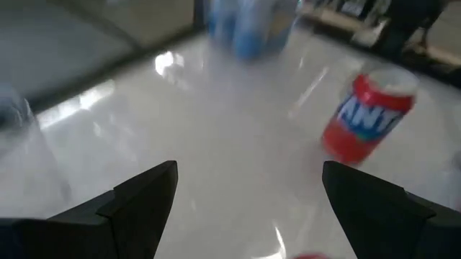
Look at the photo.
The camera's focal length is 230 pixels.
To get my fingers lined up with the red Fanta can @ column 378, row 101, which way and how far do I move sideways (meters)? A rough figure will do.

right: 0.14 meters

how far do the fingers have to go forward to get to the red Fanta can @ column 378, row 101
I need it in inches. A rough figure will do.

5 inches

